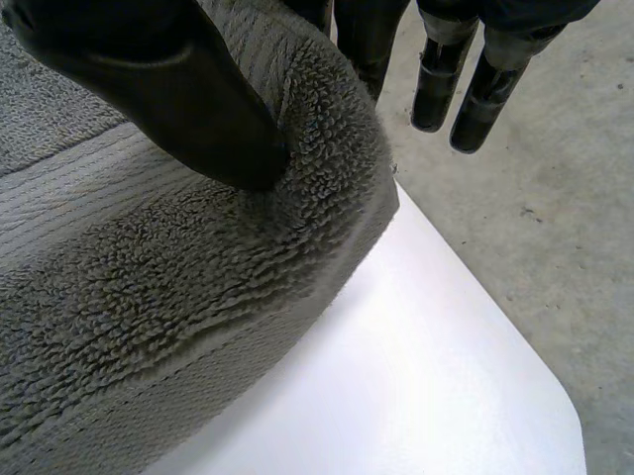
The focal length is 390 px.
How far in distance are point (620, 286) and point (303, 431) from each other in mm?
428

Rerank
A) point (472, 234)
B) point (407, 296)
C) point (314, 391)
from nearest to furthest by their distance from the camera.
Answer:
point (314, 391)
point (407, 296)
point (472, 234)

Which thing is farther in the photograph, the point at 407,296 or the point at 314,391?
the point at 407,296

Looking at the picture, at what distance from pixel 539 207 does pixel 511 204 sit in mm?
32

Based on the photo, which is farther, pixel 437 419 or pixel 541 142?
pixel 541 142

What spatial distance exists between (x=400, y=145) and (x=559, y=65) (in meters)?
0.208

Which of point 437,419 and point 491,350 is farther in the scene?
point 491,350

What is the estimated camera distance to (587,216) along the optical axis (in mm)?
465

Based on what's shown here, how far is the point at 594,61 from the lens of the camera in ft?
1.422

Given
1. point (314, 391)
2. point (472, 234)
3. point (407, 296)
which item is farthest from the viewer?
point (472, 234)

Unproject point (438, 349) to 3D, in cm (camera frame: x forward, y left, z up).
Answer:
(40.3, -12.9, -12.0)

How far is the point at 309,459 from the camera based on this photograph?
25.8 centimetres

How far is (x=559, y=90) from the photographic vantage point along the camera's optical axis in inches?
17.93

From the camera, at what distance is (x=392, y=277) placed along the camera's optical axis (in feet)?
1.415

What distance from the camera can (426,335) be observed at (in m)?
0.405

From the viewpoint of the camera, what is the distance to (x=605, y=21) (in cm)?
42.2

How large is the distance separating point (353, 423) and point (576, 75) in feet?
1.477

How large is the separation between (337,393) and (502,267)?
336mm

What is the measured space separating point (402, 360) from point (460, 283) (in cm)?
18.8

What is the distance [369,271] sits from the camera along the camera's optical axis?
0.413 metres

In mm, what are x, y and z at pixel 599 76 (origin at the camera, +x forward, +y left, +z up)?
(434, -321, 177)

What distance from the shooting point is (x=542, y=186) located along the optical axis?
48.3cm

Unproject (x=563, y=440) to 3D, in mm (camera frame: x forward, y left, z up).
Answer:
(429, -277, -230)
